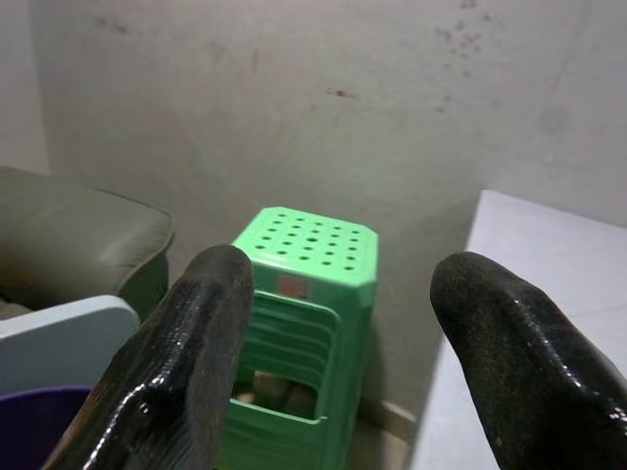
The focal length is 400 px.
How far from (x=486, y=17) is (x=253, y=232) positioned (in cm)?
60.8

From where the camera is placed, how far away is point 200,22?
3.058ft

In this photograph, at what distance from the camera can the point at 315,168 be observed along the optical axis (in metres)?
0.939

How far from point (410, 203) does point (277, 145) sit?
34.3cm

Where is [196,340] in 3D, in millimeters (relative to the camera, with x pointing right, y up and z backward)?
(-19, -16, -63)

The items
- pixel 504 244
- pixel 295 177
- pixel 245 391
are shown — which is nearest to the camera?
pixel 504 244

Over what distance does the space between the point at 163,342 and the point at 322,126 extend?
2.900ft

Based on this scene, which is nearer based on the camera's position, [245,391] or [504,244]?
[504,244]

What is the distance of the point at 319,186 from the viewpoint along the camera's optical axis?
0.949m

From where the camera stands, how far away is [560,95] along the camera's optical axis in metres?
0.782

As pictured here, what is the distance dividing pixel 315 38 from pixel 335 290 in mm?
556

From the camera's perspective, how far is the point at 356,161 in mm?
899

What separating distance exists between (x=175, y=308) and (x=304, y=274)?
0.589m

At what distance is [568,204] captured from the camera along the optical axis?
0.846 meters

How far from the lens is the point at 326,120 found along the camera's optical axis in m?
0.895

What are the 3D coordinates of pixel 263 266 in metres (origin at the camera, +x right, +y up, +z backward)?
(-0.088, -0.050, -0.662)

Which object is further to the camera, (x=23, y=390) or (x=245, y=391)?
(x=245, y=391)

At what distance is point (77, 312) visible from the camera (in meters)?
0.414

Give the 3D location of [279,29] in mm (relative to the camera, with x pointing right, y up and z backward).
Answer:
(-80, 457, -873)

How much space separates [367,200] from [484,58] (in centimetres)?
37.1

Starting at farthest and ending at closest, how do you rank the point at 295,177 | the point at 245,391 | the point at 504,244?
the point at 295,177 → the point at 245,391 → the point at 504,244

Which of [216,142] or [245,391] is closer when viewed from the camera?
[245,391]

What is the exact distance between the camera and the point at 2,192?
2.809ft
